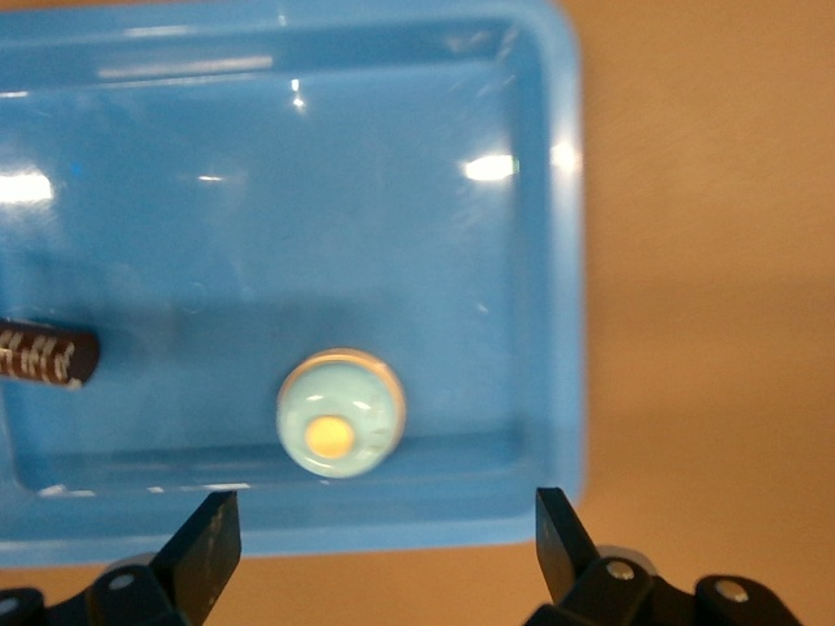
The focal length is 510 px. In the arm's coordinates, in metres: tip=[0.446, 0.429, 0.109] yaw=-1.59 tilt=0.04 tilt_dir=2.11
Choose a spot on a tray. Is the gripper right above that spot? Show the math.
Tray: pixel (548, 235)
Spot straight below the gripper: (404, 406)
Error right in the image ≈ 0.069 m
Error up in the image ≈ 0.086 m
Image right, in the arm's axes = (cos(yaw), sin(yaw)) = (cos(-1.59), sin(-1.59)) = (-0.019, -1.000)
Image up, in the arm's axes = (-sin(yaw), cos(yaw)) = (1.000, -0.019)
Move = error right · image right + error up · image up = 0.069 · (-0.019, -1.000) + 0.086 · (1.000, -0.019) = (0.085, -0.071) m
Goal = tip + move = (0.446, 0.429) + (0.085, -0.071) = (0.531, 0.358) m
Distance to move = √(0.085² + (-0.071)²) = 0.111 m
Lined up (within 0.02 m)? 0.111 ≥ 0.02, so no
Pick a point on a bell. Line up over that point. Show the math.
Bell: pixel (341, 415)
Spot straight below the gripper: (404, 406)
Error right in the image ≈ -0.027 m
Error up in the image ≈ 0.004 m
Image right, in the arm's axes = (cos(yaw), sin(yaw)) = (cos(-1.59), sin(-1.59)) = (-0.019, -1.000)
Image up, in the arm's axes = (-sin(yaw), cos(yaw)) = (1.000, -0.019)
Move = error right · image right + error up · image up = -0.027 · (-0.019, -1.000) + 0.004 · (1.000, -0.019) = (0.005, 0.027) m
Goal = tip + move = (0.446, 0.429) + (0.005, 0.027) = (0.451, 0.456) m
Distance to move = √(0.005² + 0.027²) = 0.027 m
Already lined up (within 0.02 m)? 0.027 ≥ 0.02, so no
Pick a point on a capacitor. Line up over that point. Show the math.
Capacitor: pixel (46, 356)
Spot straight below the gripper: (404, 406)
Error right in the image ≈ -0.177 m
Error up in the image ≈ 0.029 m
Image right, in the arm's axes = (cos(yaw), sin(yaw)) = (cos(-1.59), sin(-1.59)) = (-0.019, -1.000)
Image up, in the arm's axes = (-sin(yaw), cos(yaw)) = (1.000, -0.019)
Move = error right · image right + error up · image up = -0.177 · (-0.019, -1.000) + 0.029 · (1.000, -0.019) = (0.032, 0.176) m
Goal = tip + move = (0.446, 0.429) + (0.032, 0.176) = (0.478, 0.605) m
Distance to move = √(0.032² + 0.176²) = 0.179 m
Already lined up (within 0.02 m)? 0.179 ≥ 0.02, so no
